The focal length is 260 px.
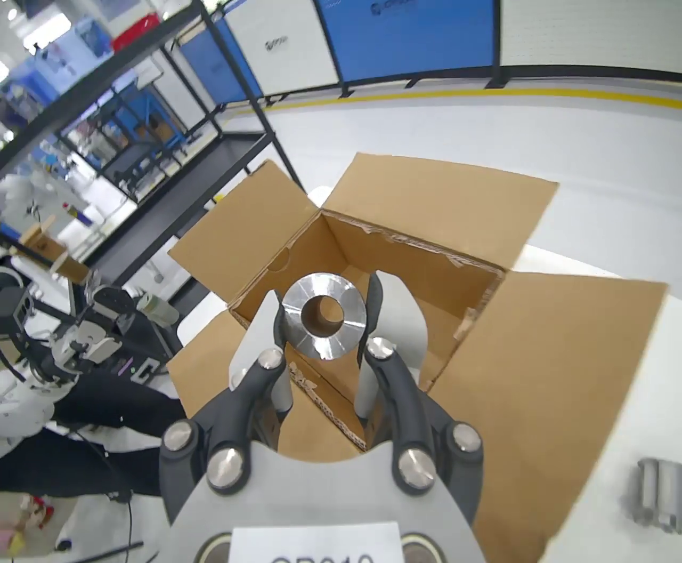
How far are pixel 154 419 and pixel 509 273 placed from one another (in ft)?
3.543

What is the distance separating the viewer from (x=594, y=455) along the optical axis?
0.136 metres

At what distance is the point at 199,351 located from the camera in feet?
1.174

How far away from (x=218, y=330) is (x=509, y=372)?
0.350 m

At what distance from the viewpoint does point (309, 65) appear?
2652mm

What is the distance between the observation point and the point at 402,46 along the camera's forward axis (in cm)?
201.8

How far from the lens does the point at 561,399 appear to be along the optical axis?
0.162 m

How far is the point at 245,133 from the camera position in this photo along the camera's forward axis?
88.8cm

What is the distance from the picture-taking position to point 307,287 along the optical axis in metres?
0.111

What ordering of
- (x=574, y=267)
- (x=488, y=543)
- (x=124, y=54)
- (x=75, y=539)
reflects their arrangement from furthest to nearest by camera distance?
1. (x=75, y=539)
2. (x=124, y=54)
3. (x=574, y=267)
4. (x=488, y=543)

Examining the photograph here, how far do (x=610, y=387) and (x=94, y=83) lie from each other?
3.005 feet

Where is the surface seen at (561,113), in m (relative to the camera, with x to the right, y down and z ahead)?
(1.426, -1.055, 1.450)

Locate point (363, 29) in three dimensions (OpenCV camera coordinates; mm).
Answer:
(260, -2200, 2068)

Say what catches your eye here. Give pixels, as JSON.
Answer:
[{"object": "metal ring", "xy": [350, 298]}]

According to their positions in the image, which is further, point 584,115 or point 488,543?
point 584,115

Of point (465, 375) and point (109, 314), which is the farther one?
point (109, 314)

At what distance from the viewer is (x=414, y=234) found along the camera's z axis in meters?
0.340

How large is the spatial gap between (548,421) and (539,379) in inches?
1.23
